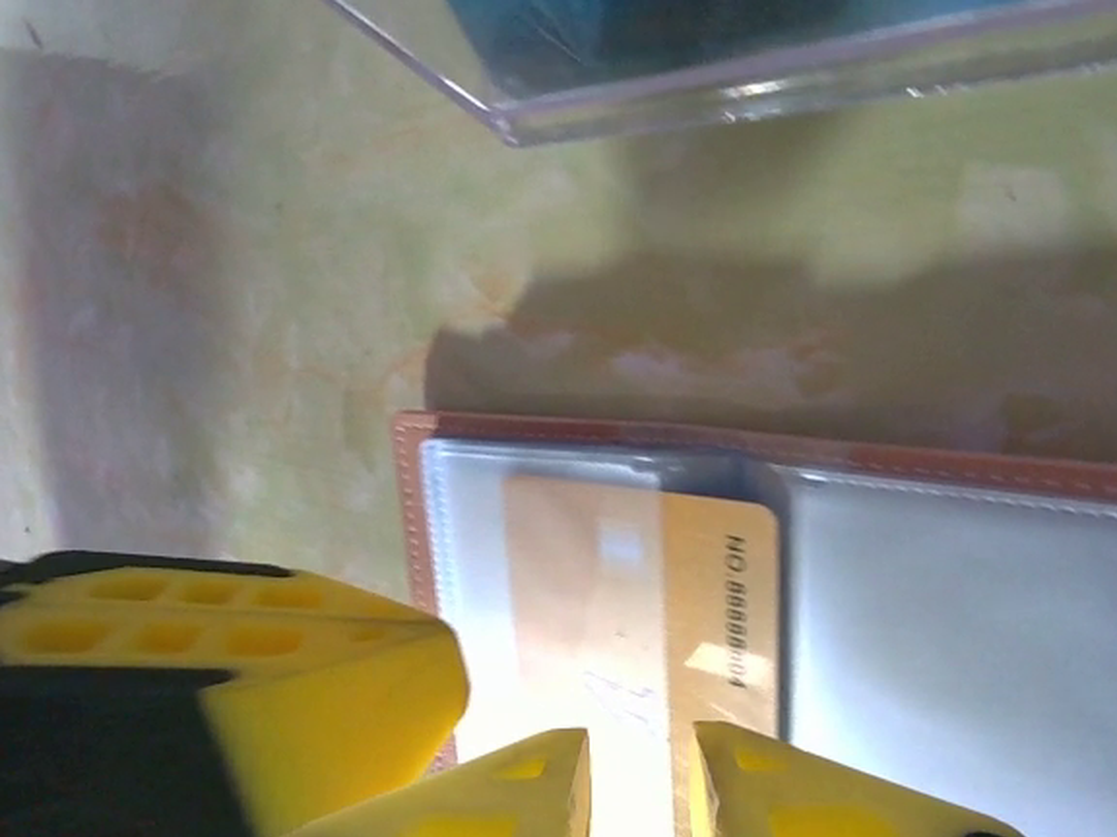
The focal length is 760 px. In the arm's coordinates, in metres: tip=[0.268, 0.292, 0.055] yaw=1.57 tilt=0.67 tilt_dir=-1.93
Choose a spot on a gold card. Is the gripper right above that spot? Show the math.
Gold card: at (644, 591)
Where the gripper would land: (751, 669)
Gap right in the image ≈ -0.019 m
Gap up in the image ≈ 0.009 m
Image right, in the arm's axes = (cos(yaw), sin(yaw)) = (cos(1.57), sin(1.57)) = (0.001, 1.000)
Image up, in the arm's axes = (-sin(yaw), cos(yaw)) = (-1.000, 0.001)
Move = gap right * image right + gap up * image up = -0.019 * (0.001, 1.000) + 0.009 * (-1.000, 0.001) = (-0.009, -0.019) m
New position = tip + move = (0.268, 0.292) + (-0.009, -0.019) = (0.259, 0.273) m
Length of the move = sqrt((-0.009)^2 + (-0.019)^2) = 0.021 m
Lined up (within 0.02 m)? 0.021 >= 0.02, so no
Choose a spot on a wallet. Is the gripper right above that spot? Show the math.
Wallet: at (997, 634)
Where the gripper would land: (751, 669)
Gap right in the image ≈ 0.033 m
Gap up in the image ≈ 0.013 m
Image right, in the arm's axes = (cos(yaw), sin(yaw)) = (cos(1.57), sin(1.57)) = (0.001, 1.000)
Image up, in the arm's axes = (-sin(yaw), cos(yaw)) = (-1.000, 0.001)
Move = gap right * image right + gap up * image up = 0.033 * (0.001, 1.000) + 0.013 * (-1.000, 0.001) = (-0.013, 0.033) m
New position = tip + move = (0.268, 0.292) + (-0.013, 0.033) = (0.255, 0.325) m
Length of the move = sqrt((-0.013)^2 + 0.033^2) = 0.035 m
Lined up (within 0.02 m)? 0.035 >= 0.02, so no
